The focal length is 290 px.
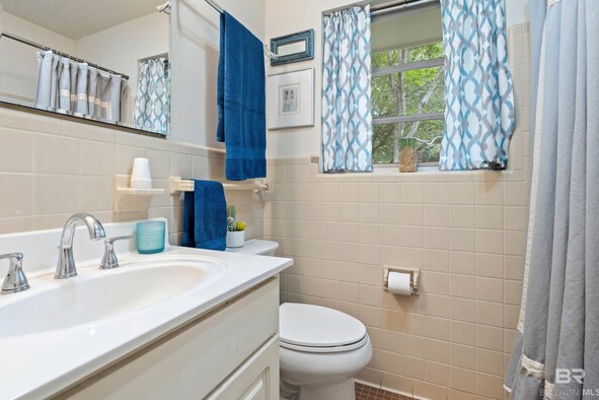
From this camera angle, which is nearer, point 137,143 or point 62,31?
point 62,31

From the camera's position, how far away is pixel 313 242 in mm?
1627

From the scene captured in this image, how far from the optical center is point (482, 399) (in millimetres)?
1307

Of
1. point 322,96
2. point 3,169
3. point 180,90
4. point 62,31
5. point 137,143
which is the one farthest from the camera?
point 322,96

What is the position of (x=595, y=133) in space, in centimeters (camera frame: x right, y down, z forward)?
(83, -19, 82)

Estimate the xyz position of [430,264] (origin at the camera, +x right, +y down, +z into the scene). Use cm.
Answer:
(62, 30, 138)

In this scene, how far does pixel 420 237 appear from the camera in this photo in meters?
1.40

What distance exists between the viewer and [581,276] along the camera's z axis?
85cm

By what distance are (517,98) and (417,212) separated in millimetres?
636

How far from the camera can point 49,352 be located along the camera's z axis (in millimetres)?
381

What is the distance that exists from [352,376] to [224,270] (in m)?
0.71

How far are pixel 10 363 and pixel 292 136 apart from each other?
149cm

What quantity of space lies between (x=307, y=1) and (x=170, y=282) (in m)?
1.64

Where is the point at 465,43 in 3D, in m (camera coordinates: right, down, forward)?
(0.77, -0.73, 1.35)

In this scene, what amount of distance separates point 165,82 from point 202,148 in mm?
301

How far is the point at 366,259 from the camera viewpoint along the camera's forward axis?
59.2 inches

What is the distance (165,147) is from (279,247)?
2.82 ft

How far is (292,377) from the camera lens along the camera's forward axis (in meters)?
1.13

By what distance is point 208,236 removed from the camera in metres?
1.19

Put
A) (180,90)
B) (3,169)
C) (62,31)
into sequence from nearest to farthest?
(3,169) < (62,31) < (180,90)

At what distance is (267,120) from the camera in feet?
5.81

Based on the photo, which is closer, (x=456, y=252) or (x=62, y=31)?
(x=62, y=31)
